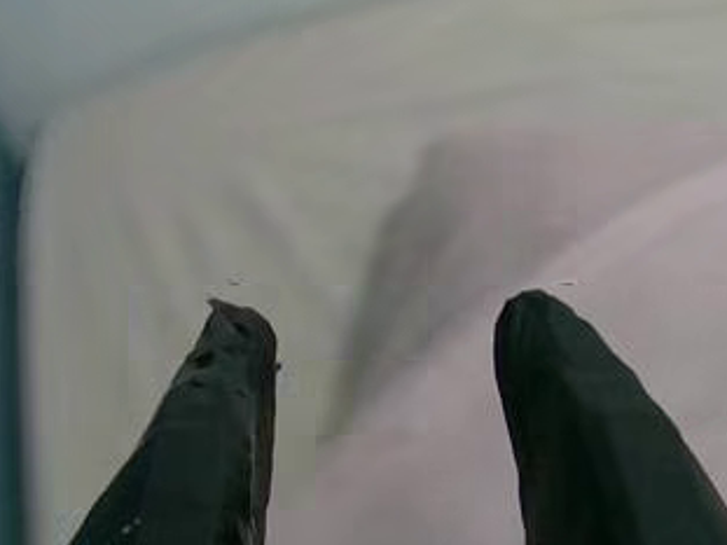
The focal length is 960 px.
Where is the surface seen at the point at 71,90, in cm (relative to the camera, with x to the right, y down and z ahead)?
(-28.6, -17.8, 91.3)

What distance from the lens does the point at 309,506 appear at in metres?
0.380

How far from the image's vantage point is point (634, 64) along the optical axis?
829 mm

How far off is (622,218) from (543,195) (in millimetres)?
53

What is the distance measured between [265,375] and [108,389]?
573mm

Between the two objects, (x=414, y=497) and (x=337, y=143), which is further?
(x=337, y=143)

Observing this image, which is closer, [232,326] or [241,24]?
[232,326]

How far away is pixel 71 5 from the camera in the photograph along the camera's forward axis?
0.869 m

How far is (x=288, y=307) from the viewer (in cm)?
68.1

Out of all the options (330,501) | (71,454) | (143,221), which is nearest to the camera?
(330,501)

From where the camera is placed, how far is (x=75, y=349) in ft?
2.225

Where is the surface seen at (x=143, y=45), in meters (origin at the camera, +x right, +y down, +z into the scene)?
(-0.213, -0.220, 0.910)

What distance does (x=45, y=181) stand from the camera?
82.9 cm

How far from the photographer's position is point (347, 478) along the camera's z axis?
0.386 metres

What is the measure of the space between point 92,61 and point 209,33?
0.117 meters

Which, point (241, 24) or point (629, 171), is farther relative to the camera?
point (241, 24)

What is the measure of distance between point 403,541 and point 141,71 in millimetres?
672

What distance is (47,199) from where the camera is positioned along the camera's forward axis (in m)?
0.811

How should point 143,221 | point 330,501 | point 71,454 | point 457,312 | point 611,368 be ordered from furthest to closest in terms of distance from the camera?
point 143,221
point 71,454
point 457,312
point 330,501
point 611,368

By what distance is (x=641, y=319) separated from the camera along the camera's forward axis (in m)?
0.404

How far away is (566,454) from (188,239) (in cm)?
68.9

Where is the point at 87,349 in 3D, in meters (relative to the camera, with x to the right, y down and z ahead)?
(-0.198, 0.056, 0.677)

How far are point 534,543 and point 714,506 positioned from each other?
0.017 m
